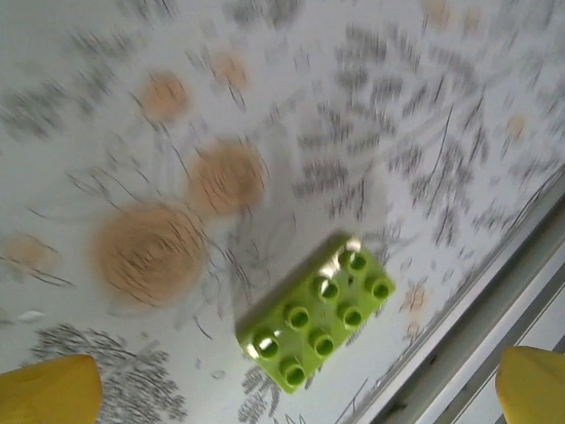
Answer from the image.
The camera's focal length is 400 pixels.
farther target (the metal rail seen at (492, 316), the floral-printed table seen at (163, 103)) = metal rail
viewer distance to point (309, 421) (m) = 0.169
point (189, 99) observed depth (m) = 0.153
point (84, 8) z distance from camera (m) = 0.143
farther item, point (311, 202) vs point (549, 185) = point (549, 185)
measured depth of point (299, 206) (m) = 0.165
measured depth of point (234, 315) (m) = 0.159
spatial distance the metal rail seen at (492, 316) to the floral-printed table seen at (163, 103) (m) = 0.179
